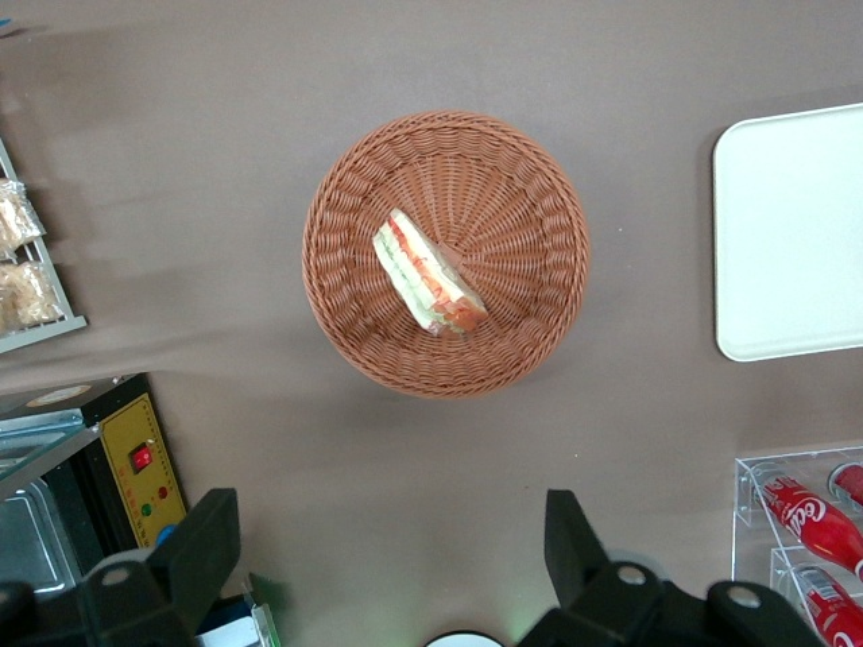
Input: Depth check: which is nearer the camera, the cream tray at pixel (788, 228) or the sandwich at pixel (428, 274)?
[1] the sandwich
[2] the cream tray
Output: [1]
Input: Teleop here, how wide is the round brown wicker basket at pixel (336, 309) so I can set the jaws?
[1] 41.4 centimeters
[2] 29.1 centimeters
[3] 58.8 centimeters
Output: [2]
Input: How far from the cream tray at pixel (788, 228) is the round brown wicker basket at pixel (336, 309)?
[1] 24.5 centimeters
[2] 11.9 centimeters
[3] 50.3 centimeters
Output: [3]
